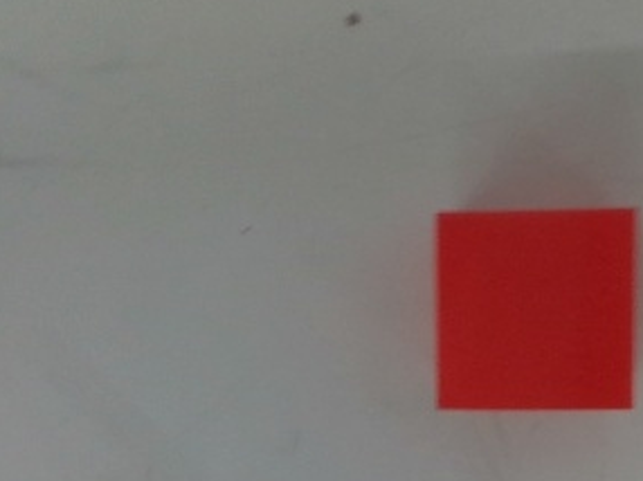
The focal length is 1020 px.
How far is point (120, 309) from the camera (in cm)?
31.4
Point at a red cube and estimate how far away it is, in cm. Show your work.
Location: (536, 311)
Edges: (435, 309), (635, 309)
Size in pixels = 635 - 435 = 200 px
True size ~ 4.9 cm
Distance from the camera = focal length * true size / size in pixels = 1020 * 4.9 / 200 = 25.0 cm
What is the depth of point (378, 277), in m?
0.306
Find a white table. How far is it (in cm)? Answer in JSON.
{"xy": [39, 286], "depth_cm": 31.6}
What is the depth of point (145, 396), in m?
0.316
